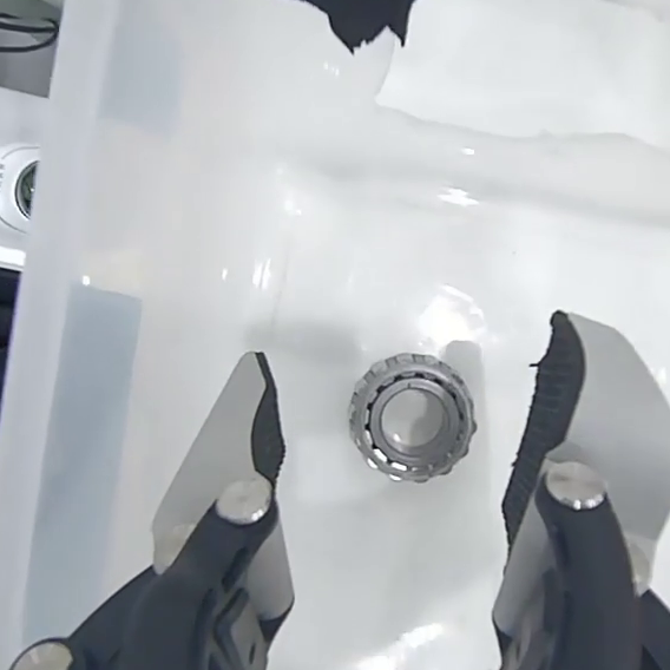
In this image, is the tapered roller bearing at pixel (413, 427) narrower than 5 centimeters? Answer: yep
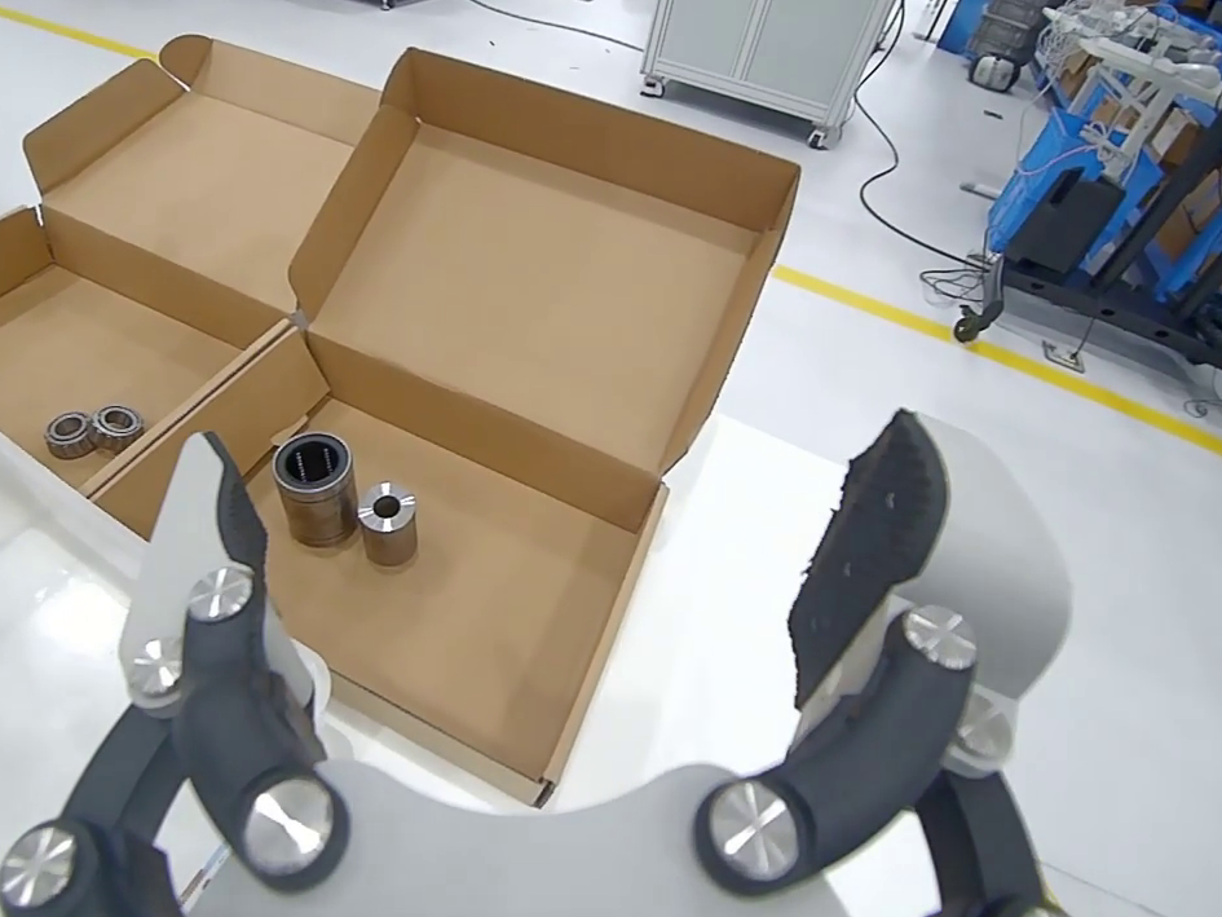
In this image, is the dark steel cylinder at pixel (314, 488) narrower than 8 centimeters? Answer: yep
